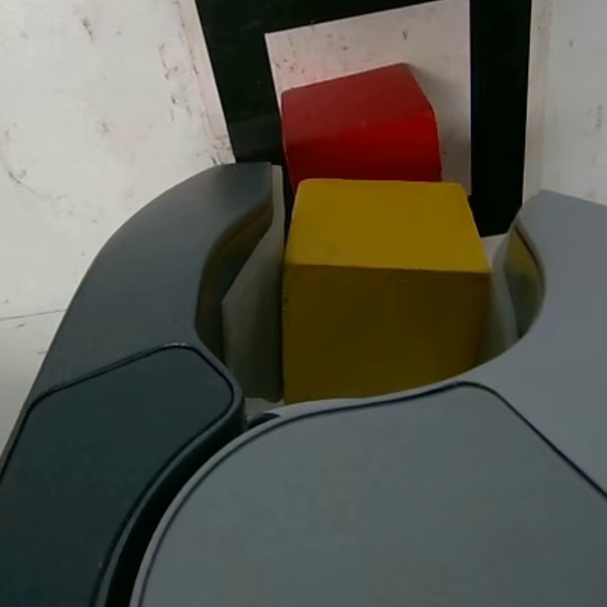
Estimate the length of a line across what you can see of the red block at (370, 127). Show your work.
True size ~ 3.9 cm
Edge pixels: (283, 138), (435, 120)
Size in the image = sqrt((435 - 283)**2 + (138 - 120)**2) = 153 px
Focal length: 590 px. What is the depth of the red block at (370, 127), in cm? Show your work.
Depth = focal length * true size / size in the image = 590 * 3.9 / 153 = 15.0 cm
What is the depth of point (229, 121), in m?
0.197
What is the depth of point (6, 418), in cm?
28.1
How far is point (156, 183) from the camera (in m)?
0.210
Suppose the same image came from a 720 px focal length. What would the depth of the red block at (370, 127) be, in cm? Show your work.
Depth = focal length * true size / size in the image = 720 * 3.9 / 153 = 18.4 cm
